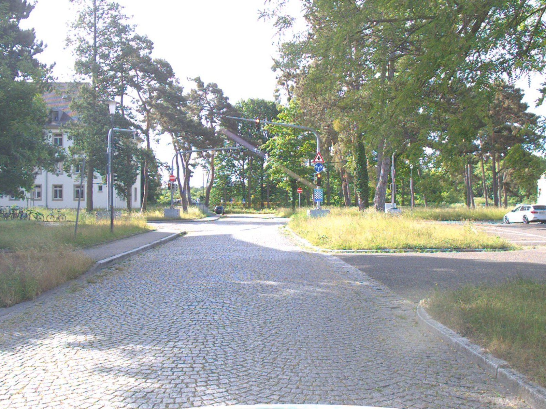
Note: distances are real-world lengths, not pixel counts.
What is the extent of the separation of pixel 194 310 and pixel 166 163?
51.6 m

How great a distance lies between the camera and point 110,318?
298 inches

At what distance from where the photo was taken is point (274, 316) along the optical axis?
7.61 meters

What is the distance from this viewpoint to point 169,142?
181ft

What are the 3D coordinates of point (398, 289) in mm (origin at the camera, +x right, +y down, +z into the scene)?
(2365, 1531, 10382)

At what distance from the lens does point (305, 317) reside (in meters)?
7.65

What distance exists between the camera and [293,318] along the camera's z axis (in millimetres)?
7490

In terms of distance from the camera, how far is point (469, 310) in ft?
23.8

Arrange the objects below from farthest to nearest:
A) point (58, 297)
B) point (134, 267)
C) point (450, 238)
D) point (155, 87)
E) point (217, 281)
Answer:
point (155, 87) → point (450, 238) → point (134, 267) → point (217, 281) → point (58, 297)

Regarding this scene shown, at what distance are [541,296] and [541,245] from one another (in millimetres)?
14689

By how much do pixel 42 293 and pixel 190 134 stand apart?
161ft

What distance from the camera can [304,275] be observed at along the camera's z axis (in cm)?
1199

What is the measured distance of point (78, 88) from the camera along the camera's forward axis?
2179 inches

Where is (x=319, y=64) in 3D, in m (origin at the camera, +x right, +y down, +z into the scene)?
(0.80, -2.28, 9.44)

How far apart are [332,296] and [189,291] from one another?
248cm

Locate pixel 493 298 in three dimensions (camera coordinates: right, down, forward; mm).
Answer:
(3101, 1252, 7764)

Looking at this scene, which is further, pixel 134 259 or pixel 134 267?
pixel 134 259

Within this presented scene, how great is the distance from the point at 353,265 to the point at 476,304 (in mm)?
6951

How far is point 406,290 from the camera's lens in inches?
406

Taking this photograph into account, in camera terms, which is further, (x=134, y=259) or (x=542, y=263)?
(x=134, y=259)

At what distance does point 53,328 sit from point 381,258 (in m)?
10.3

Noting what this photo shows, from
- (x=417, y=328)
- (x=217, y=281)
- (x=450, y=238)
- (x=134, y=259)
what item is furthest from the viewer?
(x=450, y=238)
